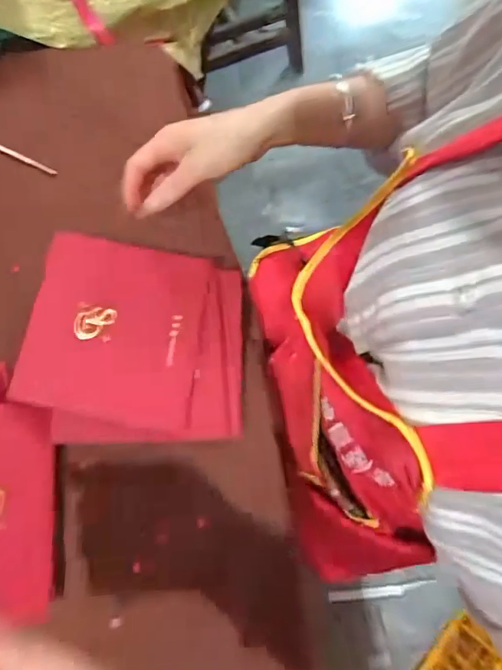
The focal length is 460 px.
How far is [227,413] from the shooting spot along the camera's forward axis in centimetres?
39.9

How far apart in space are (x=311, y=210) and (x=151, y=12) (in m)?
0.595

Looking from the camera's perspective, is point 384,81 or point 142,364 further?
point 142,364

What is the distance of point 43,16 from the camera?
17.16 inches

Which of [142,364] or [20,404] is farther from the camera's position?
[142,364]

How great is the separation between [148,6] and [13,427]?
49.3cm

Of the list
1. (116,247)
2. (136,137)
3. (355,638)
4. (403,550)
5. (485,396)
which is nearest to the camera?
(485,396)

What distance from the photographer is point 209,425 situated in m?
0.395

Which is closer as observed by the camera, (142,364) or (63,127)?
(142,364)

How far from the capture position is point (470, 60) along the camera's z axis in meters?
0.290

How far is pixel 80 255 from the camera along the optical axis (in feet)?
1.235

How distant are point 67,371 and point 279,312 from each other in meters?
0.231

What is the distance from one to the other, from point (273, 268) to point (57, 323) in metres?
0.254

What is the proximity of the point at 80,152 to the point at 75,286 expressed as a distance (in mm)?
428

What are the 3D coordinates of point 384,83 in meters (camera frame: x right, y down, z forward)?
(0.103, -0.198, 0.341)

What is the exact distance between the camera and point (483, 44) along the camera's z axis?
27.8cm

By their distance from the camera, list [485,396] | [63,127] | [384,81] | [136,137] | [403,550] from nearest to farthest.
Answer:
[485,396], [384,81], [403,550], [63,127], [136,137]

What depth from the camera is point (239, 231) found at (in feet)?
3.268

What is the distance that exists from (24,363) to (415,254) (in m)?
0.302

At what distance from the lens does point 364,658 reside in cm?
93.8

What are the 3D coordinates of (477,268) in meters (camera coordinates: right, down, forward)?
(0.097, -0.033, 0.219)

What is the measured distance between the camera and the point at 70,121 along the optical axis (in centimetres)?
64.3

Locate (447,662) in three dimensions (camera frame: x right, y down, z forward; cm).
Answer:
(27.5, 46.6, 88.8)
